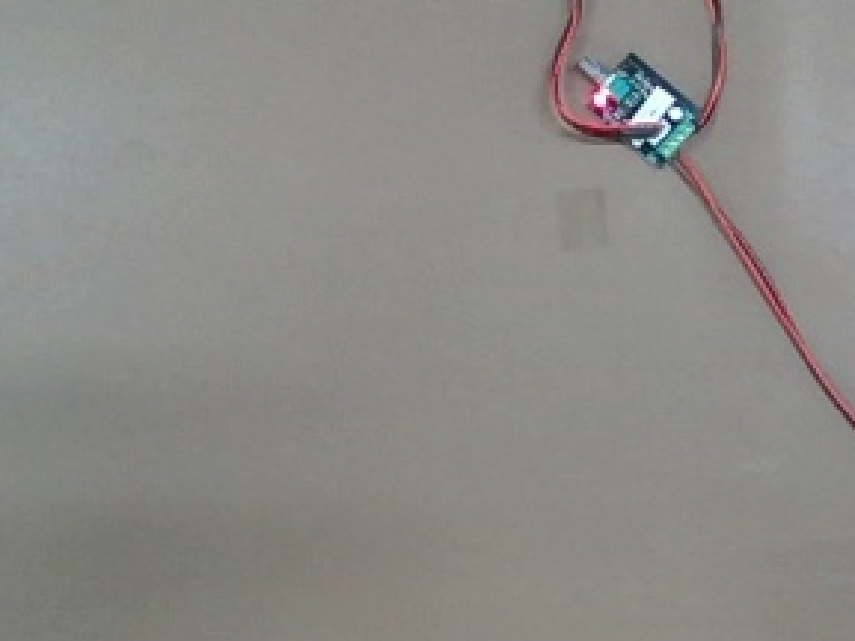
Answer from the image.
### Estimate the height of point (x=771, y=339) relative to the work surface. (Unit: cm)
0.0 centimetres

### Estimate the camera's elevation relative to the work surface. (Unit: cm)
57.8 centimetres

